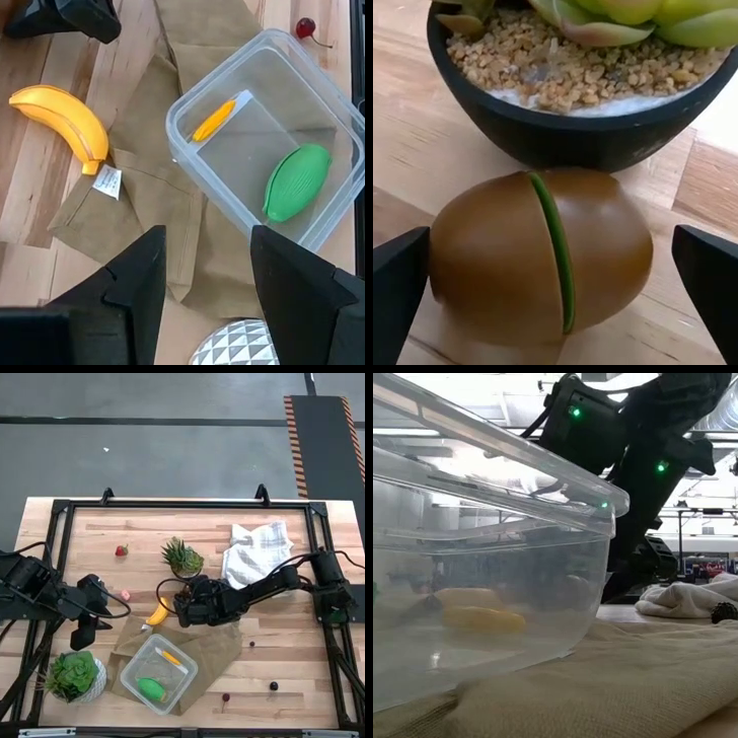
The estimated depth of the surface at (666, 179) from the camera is 14 cm.
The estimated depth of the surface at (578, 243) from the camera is 8 cm.
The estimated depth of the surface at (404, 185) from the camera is 14 cm.
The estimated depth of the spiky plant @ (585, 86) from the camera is 9 cm.
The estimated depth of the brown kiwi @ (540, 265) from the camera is 8 cm.
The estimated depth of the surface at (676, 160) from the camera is 15 cm.
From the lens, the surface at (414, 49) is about 18 cm away.
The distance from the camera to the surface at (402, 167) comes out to 14 cm.
